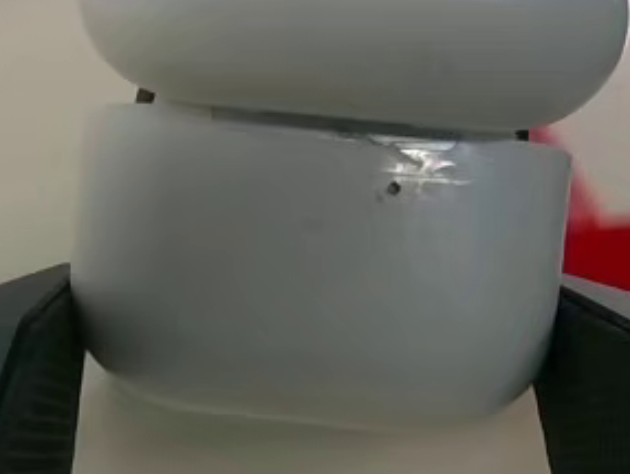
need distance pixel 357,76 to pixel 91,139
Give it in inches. 1.1
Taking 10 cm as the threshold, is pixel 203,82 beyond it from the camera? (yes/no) no
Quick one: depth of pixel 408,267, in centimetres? 8.5
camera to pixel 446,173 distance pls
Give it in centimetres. 8.6
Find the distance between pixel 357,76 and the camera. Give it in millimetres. 82
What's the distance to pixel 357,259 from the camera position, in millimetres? 85
